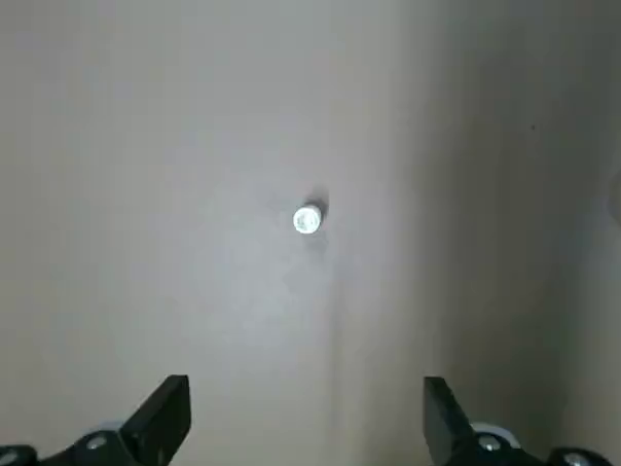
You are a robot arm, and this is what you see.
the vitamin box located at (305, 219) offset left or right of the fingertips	30 mm to the left.
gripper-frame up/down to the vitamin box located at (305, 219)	47 mm up.
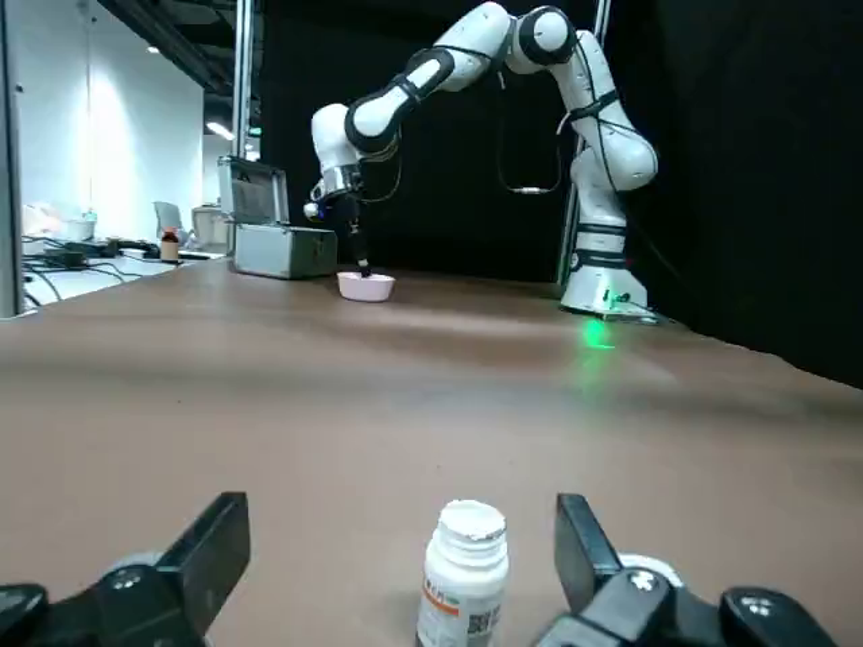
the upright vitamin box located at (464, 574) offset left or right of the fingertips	19 mm to the right.
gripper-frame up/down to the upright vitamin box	47 mm down.
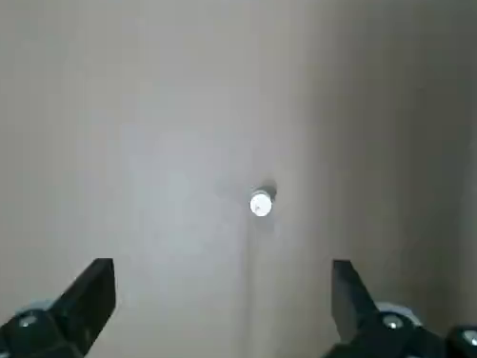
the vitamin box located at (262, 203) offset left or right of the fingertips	28 mm to the right.
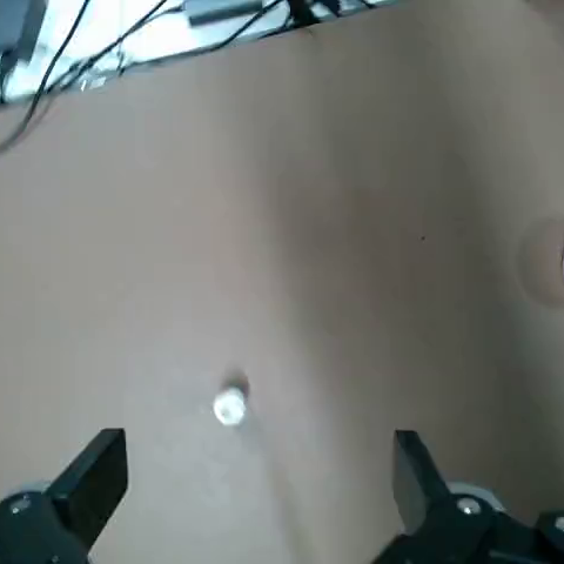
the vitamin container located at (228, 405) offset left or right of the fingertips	64 mm to the left.
